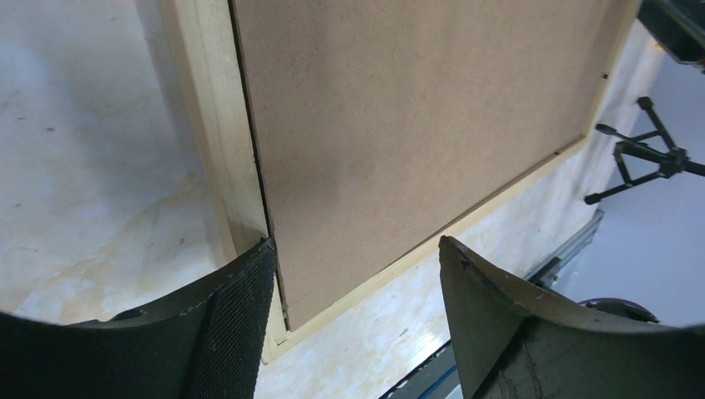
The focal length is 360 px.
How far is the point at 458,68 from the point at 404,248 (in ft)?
0.382

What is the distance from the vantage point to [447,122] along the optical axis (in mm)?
215

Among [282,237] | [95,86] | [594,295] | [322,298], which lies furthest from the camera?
[594,295]

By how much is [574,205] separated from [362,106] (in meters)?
0.507

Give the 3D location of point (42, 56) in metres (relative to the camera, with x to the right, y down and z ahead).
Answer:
(-0.083, -0.038, 0.094)

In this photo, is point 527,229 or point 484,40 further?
point 527,229

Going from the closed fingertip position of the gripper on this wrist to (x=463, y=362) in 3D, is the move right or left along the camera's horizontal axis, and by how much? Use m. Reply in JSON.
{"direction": "right", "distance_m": 0.034}

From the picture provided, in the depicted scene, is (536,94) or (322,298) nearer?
(322,298)

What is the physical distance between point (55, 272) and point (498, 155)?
27.2 centimetres

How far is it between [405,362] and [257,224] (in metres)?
0.266

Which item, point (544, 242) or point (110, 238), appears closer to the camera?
point (110, 238)

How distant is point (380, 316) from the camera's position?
0.908 feet

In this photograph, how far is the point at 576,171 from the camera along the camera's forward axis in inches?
18.87

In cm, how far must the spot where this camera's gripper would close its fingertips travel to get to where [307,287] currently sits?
5.5

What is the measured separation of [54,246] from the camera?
113mm

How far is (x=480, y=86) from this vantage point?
223 mm

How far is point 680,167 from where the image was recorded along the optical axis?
46.0cm

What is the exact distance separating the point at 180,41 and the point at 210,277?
0.071 m

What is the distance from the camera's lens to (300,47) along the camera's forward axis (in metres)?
0.131

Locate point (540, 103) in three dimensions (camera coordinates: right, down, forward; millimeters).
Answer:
(150, -79, 293)

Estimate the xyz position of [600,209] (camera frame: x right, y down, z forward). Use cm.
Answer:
(49.5, 1.9, 72.7)

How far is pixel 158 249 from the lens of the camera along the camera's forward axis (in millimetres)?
137

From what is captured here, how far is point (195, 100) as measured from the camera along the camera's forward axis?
0.382ft

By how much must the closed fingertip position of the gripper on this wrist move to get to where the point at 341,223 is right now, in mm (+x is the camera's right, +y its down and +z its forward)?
(-9, -7, 37)

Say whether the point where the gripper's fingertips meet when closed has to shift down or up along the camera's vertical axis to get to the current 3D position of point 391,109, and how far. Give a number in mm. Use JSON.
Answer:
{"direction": "up", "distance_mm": 64}

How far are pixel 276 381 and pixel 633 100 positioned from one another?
61.3 centimetres

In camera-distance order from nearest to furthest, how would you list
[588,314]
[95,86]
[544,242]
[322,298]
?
[588,314] < [95,86] < [322,298] < [544,242]
